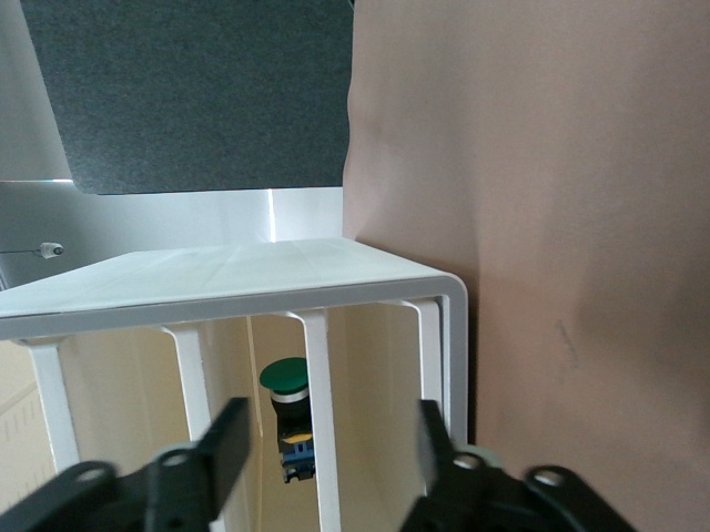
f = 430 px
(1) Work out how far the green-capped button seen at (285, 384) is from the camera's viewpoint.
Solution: 11.0 inches
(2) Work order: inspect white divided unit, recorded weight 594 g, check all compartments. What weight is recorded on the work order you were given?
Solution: 594 g
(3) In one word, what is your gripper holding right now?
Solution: Nothing
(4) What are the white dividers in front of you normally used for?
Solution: They separate a space into compartments so items can be kept apart.
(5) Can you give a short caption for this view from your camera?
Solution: Robot gripper facing a white compartmented unit
